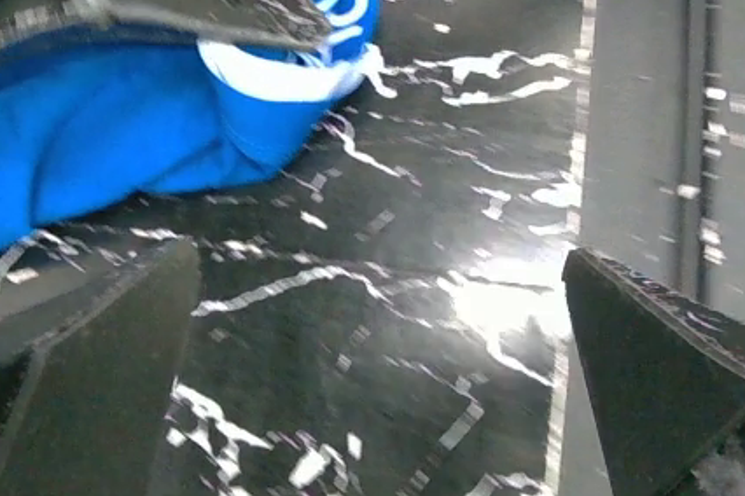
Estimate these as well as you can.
The underwear @ (123, 128) — how far ahead of the fingertips along the approach axis?
[A] 2 inches
[B] 6 inches
[C] 3 inches
-> C
With respect to the gripper, is the underwear @ (123, 128) located on the left or on the right?
[A] left
[B] right
-> A
